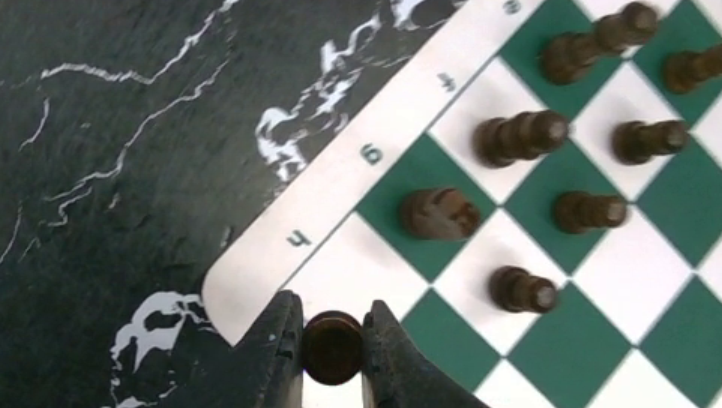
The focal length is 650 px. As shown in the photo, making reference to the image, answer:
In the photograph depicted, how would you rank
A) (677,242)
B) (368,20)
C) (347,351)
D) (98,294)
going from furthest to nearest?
1. (677,242)
2. (368,20)
3. (98,294)
4. (347,351)

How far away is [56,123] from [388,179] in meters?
0.105

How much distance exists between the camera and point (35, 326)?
19.2 cm

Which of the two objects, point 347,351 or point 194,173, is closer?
point 347,351

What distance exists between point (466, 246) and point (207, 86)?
0.330ft

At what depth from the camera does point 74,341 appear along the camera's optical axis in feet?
0.636

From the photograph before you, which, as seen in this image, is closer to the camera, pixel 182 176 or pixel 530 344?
pixel 182 176

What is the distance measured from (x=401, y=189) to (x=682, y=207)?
0.356 feet

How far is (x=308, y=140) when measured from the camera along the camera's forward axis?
21.3 cm

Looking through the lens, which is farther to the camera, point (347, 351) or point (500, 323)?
point (500, 323)

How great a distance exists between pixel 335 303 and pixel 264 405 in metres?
0.129

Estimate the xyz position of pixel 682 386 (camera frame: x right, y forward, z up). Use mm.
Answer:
(119, 240, -68)

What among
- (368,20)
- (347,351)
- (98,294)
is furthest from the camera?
(368,20)

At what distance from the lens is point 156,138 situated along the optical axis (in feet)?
0.664

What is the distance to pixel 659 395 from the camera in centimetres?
23.8

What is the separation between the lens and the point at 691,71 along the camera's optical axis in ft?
0.768

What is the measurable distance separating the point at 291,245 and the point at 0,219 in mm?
88

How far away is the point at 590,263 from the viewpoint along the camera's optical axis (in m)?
0.234

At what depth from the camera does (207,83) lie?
0.207m

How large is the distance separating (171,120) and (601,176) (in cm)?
15.0

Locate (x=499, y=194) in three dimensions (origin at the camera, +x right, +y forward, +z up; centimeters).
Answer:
(4.8, 22.7, 0.3)

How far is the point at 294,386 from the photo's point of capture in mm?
99

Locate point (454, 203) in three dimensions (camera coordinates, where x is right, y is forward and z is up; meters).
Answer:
(0.026, 0.186, 0.000)
